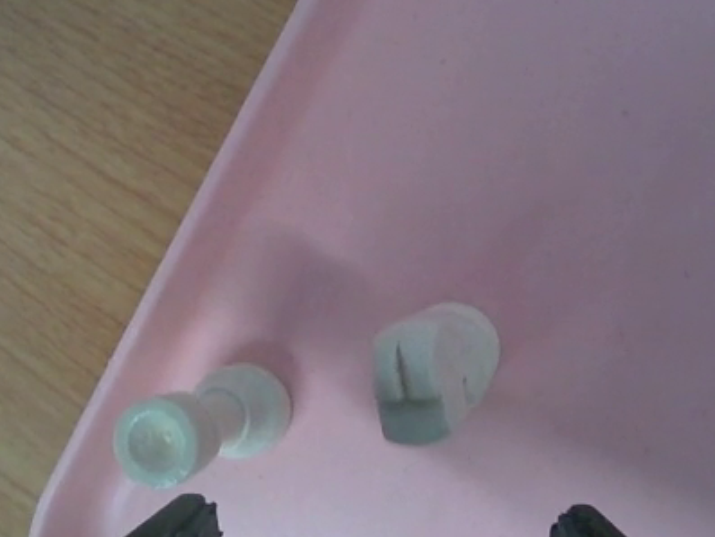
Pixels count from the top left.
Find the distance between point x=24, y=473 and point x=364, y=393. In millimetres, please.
76 millimetres
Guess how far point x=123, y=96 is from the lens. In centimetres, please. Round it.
14 centimetres
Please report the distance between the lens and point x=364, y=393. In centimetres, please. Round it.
12 centimetres
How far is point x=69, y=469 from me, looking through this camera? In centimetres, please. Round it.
13 centimetres
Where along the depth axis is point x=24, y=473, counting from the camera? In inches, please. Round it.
6 inches
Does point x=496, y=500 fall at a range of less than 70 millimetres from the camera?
No
